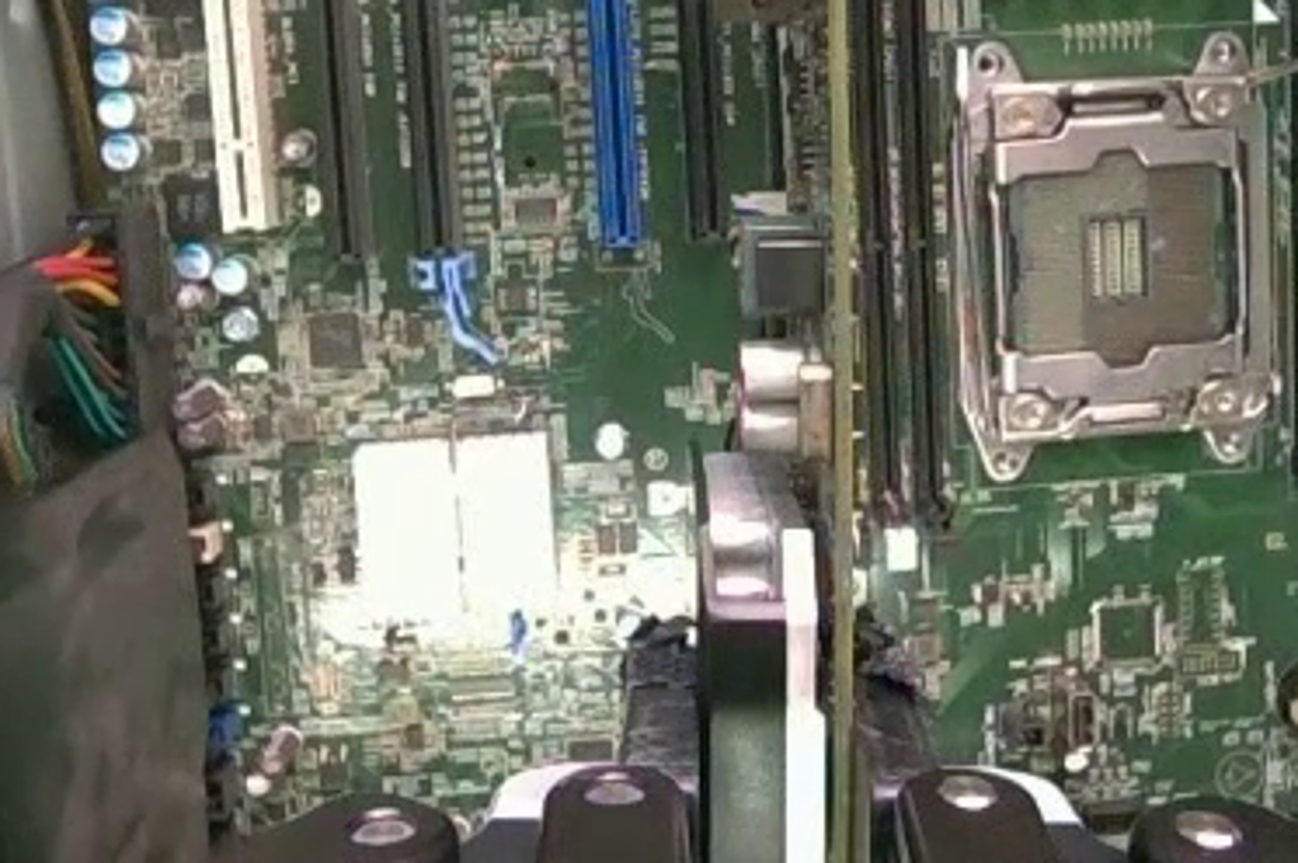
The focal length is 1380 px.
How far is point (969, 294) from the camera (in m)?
0.320
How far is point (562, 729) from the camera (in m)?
0.326
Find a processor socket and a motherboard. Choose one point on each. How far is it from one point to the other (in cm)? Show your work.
Processor socket: pixel (1108, 200), depth: about 32.0 cm
Motherboard: pixel (450, 137), depth: about 30.9 cm
Offset across the image: about 15.2 cm
Depth offset = 32.0 - 30.9 = 1.1 cm
Straight-line distance = sqrt(offset across the image^2 + depth offset^2) = sqrt(15.2^2 + 1.1^2) = 15.2 cm
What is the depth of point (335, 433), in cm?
31.5
